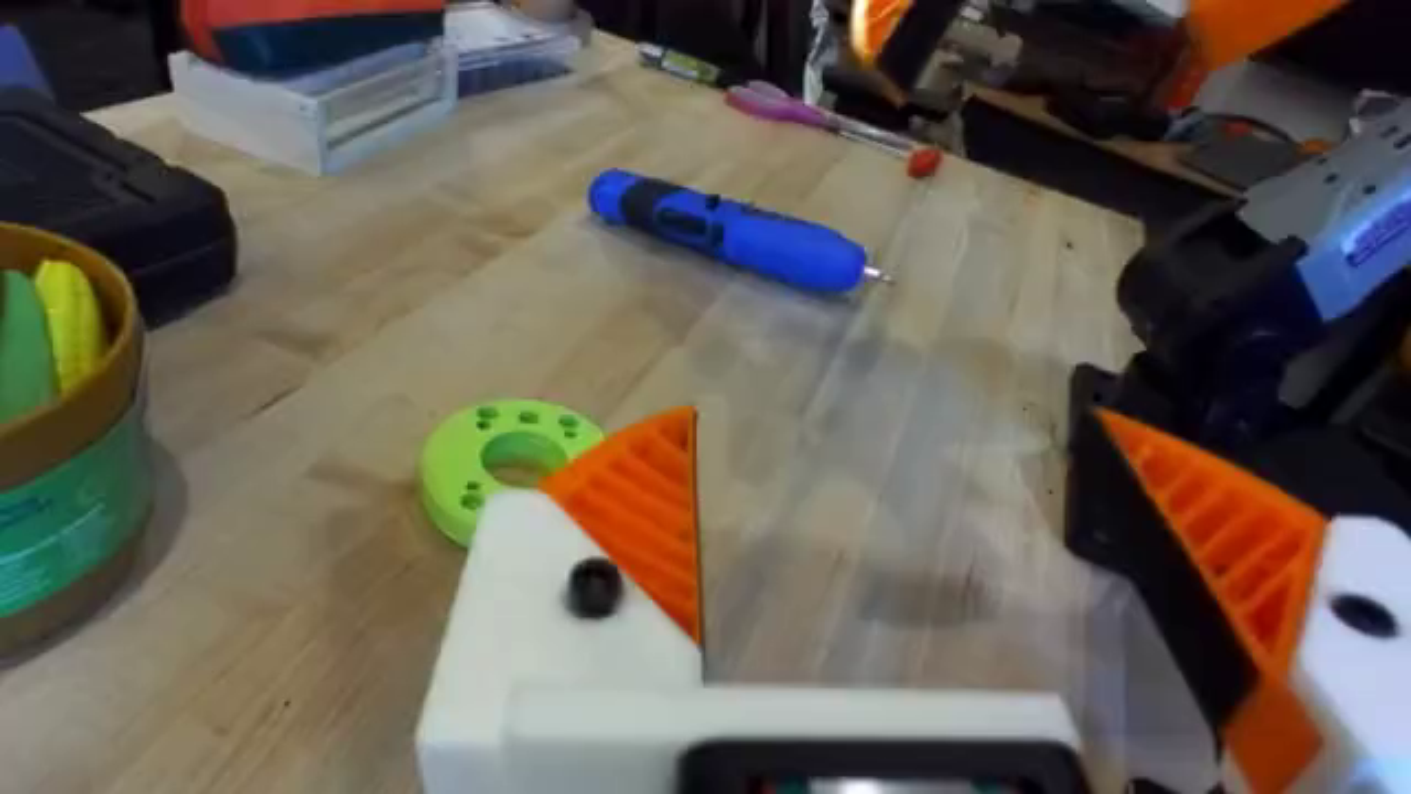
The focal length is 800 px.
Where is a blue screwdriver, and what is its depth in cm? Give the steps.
Position in the image: (728, 230)
Endpoints: (724, 263), (745, 202)
Size in the image = √((745 - 724)² + (263 - 202)²) = 65 px
Actual size ≈ 4.5 cm
Depth = focal length × actual size / size in the image = 800 × 4.5 / 65 = 55.4 cm
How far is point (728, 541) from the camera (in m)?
0.38
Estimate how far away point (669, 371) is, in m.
0.47
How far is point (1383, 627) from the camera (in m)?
0.15
